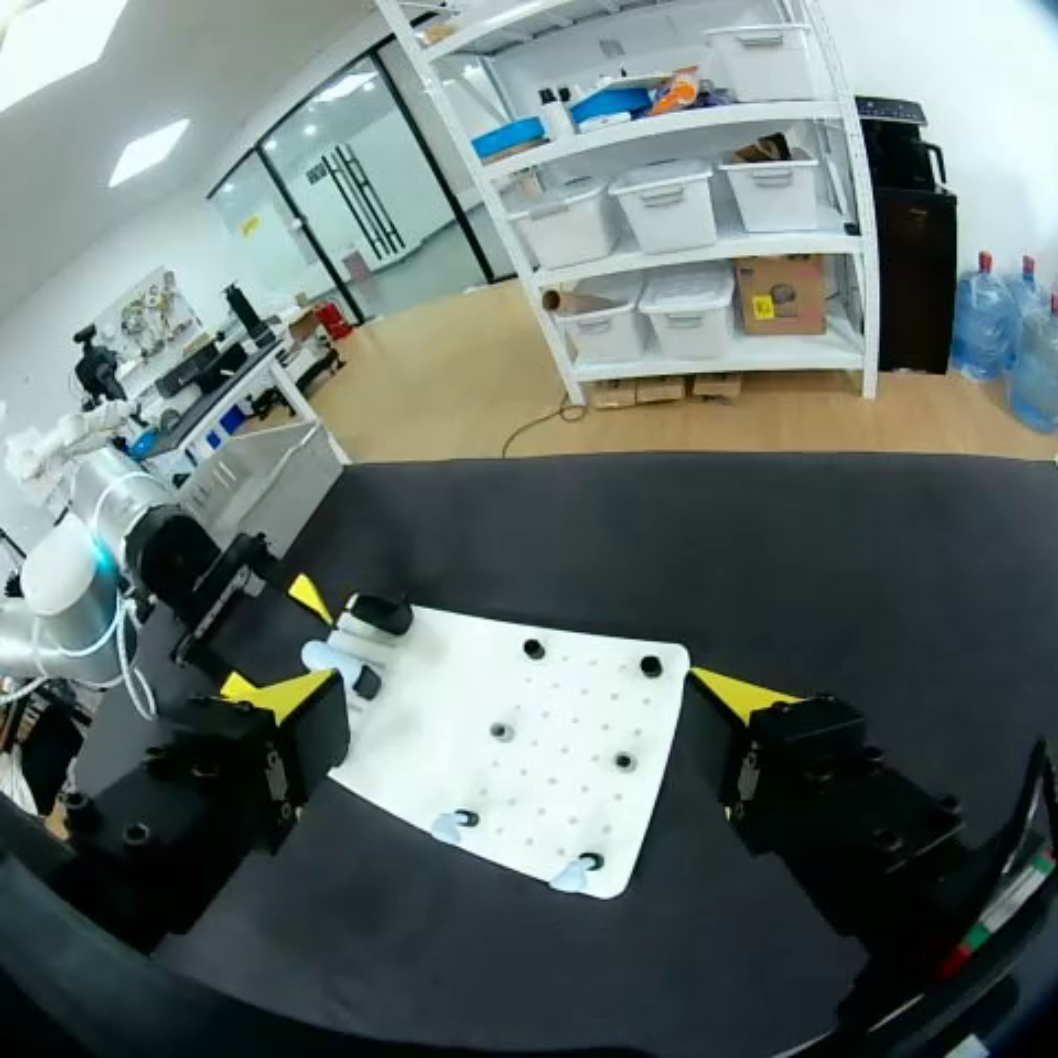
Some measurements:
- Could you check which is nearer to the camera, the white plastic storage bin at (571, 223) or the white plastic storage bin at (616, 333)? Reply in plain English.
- Of the white plastic storage bin at (571, 223) and the white plastic storage bin at (616, 333), the one in front from the camera's view is the white plastic storage bin at (571, 223).
